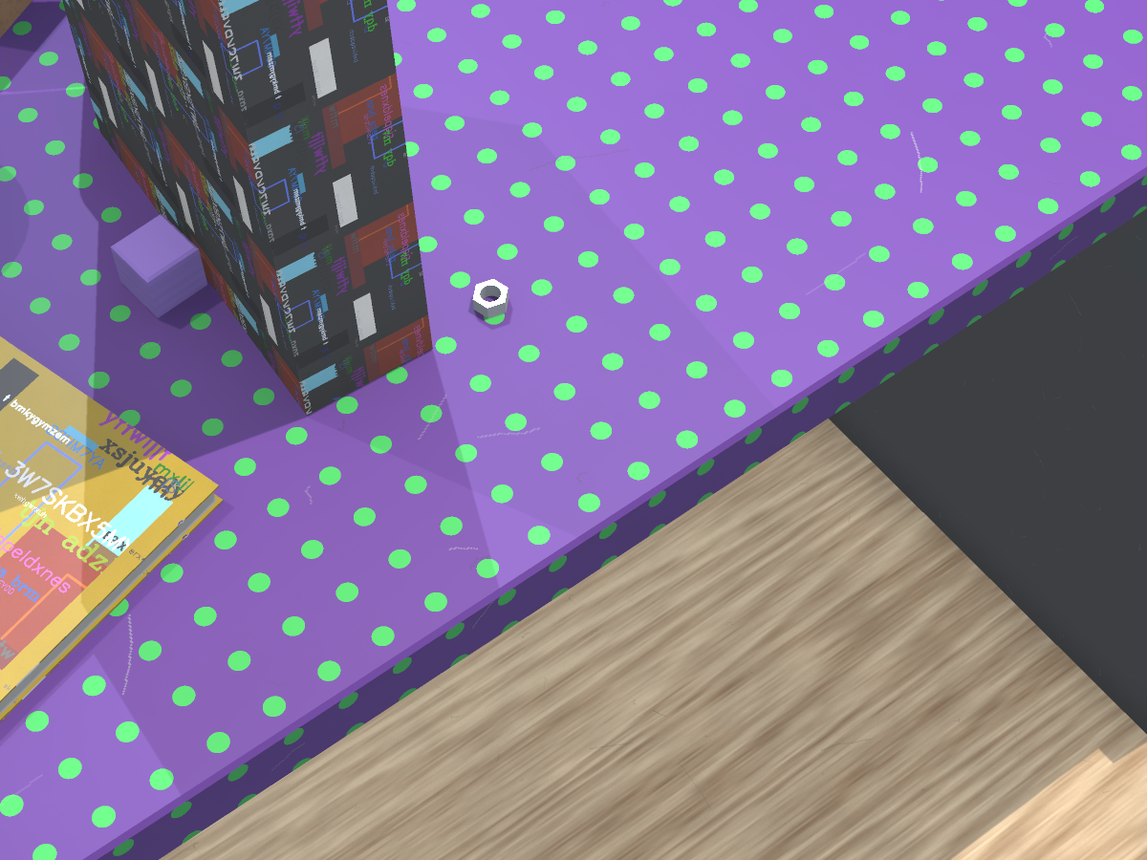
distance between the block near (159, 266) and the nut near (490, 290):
13 centimeters
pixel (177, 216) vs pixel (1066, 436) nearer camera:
pixel (177, 216)
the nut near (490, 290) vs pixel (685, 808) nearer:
the nut near (490, 290)
